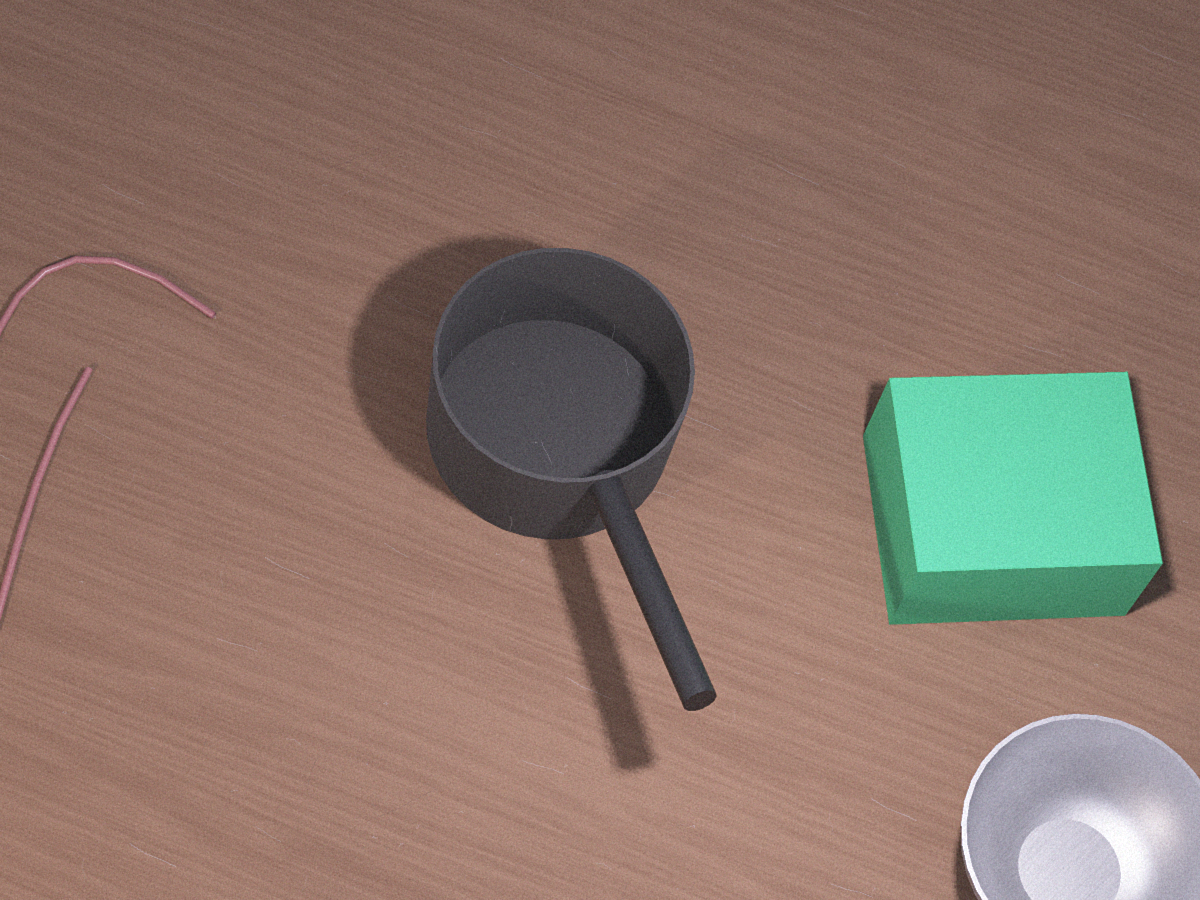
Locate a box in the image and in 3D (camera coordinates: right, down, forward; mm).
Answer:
(1010, 497), at (265, 31, 1980)

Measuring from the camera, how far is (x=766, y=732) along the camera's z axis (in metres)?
1.986

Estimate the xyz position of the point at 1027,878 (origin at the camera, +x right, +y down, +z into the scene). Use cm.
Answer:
(27.3, 27.4, 196.0)

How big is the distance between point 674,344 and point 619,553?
17.0 centimetres

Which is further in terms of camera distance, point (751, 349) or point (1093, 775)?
point (751, 349)

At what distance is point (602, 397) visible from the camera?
6.798 feet

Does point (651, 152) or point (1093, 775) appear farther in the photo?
point (651, 152)

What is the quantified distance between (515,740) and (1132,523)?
0.422 meters

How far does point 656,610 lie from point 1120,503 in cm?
32.4

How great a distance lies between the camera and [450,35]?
7.174ft

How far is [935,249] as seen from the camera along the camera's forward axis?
215.9 cm

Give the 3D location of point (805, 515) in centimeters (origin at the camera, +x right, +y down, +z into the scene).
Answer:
(13.8, 4.4, 205.7)

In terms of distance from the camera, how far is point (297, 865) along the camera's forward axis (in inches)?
75.16

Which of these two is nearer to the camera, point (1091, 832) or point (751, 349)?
point (1091, 832)

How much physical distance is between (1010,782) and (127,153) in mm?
736

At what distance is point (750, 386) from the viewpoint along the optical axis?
6.870ft

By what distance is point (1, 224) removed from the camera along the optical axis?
2077 mm

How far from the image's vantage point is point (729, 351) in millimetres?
2104
